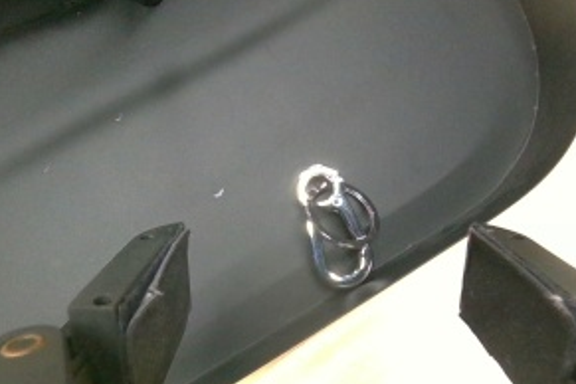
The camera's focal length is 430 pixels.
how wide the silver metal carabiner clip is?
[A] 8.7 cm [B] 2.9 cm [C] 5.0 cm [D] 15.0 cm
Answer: B
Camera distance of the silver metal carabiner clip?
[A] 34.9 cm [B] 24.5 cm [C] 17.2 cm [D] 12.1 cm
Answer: C
